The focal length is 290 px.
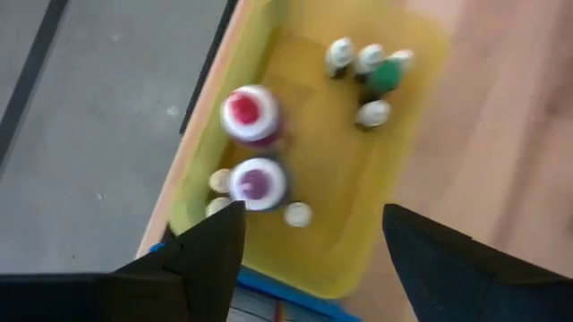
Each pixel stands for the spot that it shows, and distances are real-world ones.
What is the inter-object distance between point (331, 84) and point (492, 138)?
0.457ft

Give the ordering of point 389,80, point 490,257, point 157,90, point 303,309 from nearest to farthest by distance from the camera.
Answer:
1. point 490,257
2. point 389,80
3. point 303,309
4. point 157,90

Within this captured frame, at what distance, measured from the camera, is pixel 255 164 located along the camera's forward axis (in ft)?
0.501

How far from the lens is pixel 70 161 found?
1.135 m

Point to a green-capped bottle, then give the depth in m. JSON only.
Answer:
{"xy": [386, 76], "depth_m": 0.183}

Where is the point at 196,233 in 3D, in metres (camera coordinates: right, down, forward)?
(-0.025, 0.019, 0.078)

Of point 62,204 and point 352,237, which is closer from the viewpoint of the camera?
point 352,237

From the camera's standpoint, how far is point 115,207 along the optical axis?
3.641 ft

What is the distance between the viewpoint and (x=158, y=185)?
43.31 inches

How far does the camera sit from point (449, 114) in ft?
0.783

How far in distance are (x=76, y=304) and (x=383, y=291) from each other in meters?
0.242

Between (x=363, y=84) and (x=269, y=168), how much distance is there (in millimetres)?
130

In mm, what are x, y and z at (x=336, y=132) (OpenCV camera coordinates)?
(40, -26, 244)

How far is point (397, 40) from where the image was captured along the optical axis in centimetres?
24.3

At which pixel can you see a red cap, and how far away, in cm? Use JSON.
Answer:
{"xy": [246, 109], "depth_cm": 14.5}

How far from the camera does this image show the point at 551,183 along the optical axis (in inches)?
9.09

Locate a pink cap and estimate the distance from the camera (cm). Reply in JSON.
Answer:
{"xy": [257, 182], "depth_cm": 14.7}

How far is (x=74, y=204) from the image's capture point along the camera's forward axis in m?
1.124

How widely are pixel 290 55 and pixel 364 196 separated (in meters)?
0.135

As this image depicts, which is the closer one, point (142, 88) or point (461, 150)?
point (461, 150)
